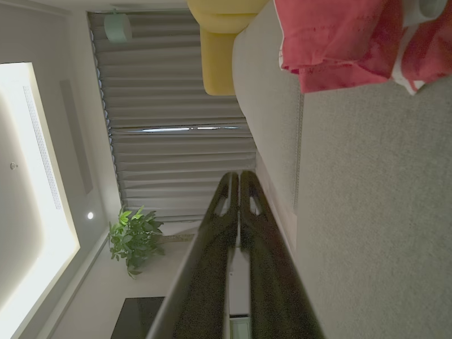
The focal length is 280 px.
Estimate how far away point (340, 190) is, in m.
0.26
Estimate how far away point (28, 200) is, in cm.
253.7
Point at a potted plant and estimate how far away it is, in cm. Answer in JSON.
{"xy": [134, 233], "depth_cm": 333.8}
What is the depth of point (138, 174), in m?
3.97
